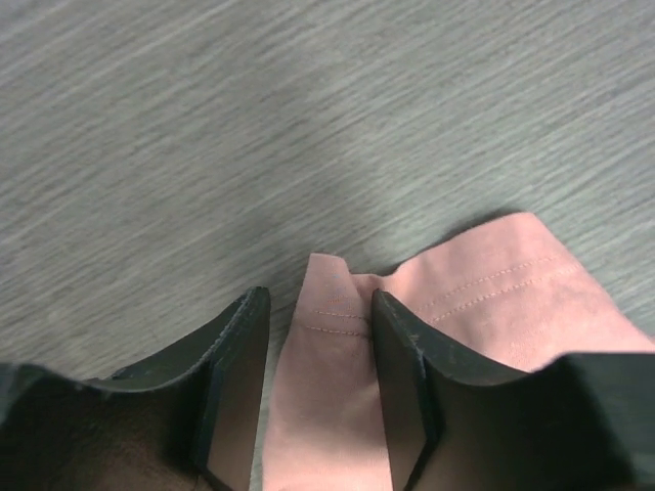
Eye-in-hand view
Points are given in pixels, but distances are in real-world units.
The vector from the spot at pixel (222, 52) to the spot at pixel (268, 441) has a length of one hundred forty-seven millimetres.
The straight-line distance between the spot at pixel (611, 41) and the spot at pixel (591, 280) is eighty-eight millimetres.
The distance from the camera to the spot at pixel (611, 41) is one hundred forty-six millimetres.
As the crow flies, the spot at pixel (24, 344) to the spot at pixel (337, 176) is one hundred forty-three millimetres.
